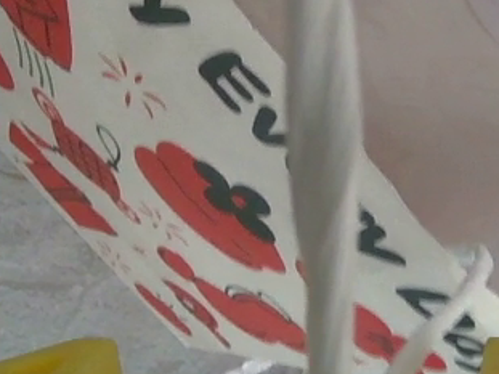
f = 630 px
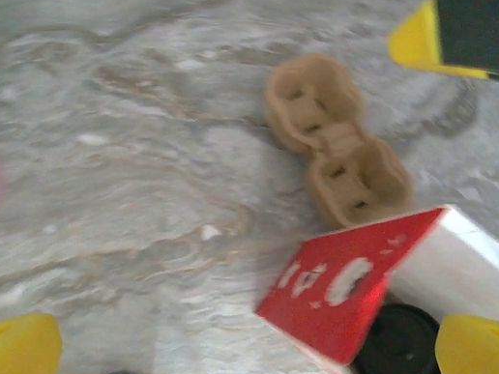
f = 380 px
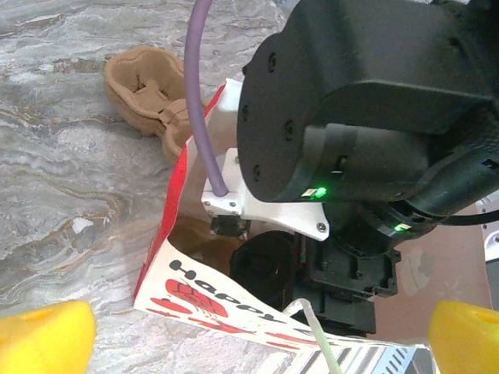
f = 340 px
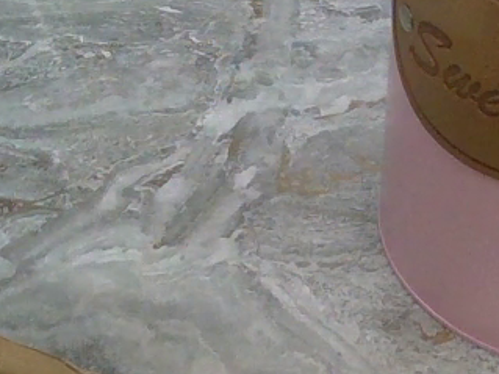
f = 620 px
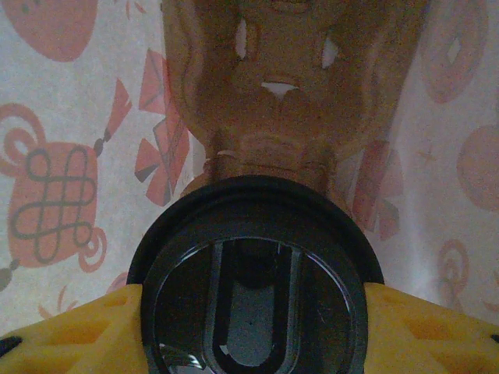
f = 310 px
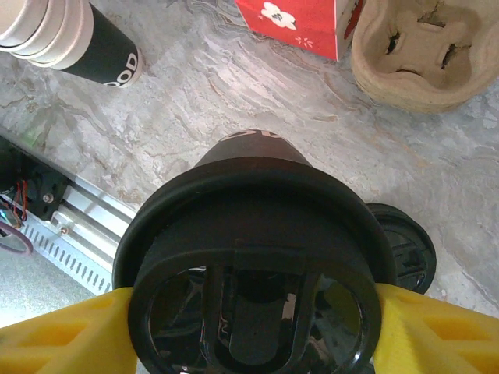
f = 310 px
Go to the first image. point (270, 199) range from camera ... 16.1 centimetres
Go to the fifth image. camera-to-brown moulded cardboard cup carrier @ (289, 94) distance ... 13.6 centimetres
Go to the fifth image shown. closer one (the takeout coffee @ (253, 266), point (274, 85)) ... the takeout coffee @ (253, 266)
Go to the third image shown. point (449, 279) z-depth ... 24.7 centimetres
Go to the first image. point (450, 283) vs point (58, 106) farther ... point (58, 106)
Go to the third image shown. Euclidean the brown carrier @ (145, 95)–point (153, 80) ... 2.5 centimetres
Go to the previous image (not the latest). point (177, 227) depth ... 8.8 centimetres
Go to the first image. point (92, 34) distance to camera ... 16.1 centimetres
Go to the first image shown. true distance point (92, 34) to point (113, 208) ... 11.3 centimetres
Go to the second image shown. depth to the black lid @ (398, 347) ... 34.4 centimetres
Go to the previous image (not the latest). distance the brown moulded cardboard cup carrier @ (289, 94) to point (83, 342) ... 11.6 centimetres
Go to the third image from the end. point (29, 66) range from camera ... 27.4 centimetres
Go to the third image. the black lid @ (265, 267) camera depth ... 34.1 centimetres
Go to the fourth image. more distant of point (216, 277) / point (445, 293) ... point (216, 277)
